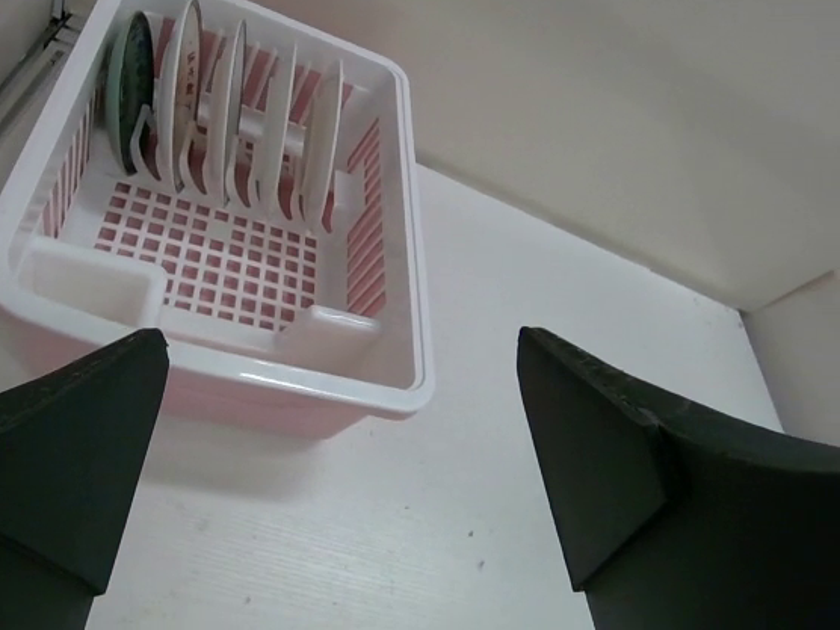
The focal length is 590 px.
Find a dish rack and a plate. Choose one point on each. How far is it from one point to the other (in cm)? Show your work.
Dish rack: pixel (243, 286), depth ≈ 57.4 cm
Plate: pixel (130, 85), depth ≈ 49.3 cm
Difference in the image plane ≈ 18.8 cm
Depth difference = 57.4 - 49.3 = 8.1 cm
Straight-line distance = √(difference in the image plane² + depth difference²) = √(18.8² + 8.1²) = 20.5 cm
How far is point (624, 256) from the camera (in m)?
0.943
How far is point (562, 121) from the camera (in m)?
0.773
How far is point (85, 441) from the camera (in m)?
0.107
